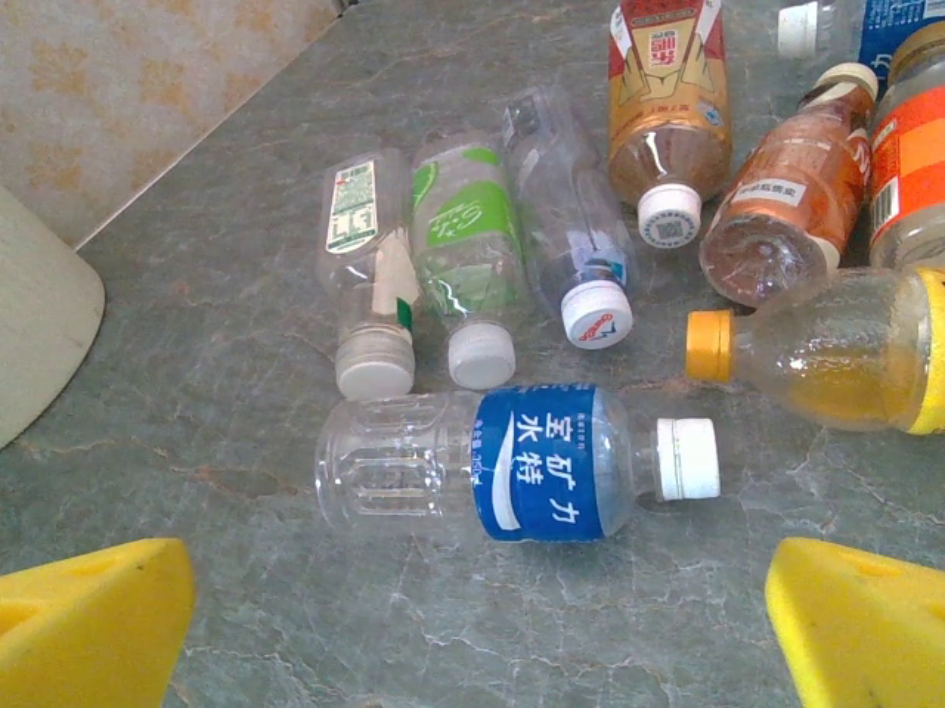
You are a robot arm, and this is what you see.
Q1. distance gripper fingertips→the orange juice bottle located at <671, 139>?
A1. approx. 261 millimetres

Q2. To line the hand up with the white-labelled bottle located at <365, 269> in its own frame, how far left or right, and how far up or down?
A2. left 62 millimetres / down 25 millimetres

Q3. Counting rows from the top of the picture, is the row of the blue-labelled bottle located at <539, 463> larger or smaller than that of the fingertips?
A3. smaller

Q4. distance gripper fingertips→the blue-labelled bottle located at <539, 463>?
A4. approx. 117 millimetres

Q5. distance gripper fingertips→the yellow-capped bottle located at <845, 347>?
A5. approx. 179 millimetres

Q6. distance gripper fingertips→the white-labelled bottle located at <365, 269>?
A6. approx. 241 millimetres

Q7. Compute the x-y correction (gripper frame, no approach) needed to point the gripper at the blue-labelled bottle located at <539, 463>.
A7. right 22 millimetres / down 56 millimetres

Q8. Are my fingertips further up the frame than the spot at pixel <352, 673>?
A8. yes

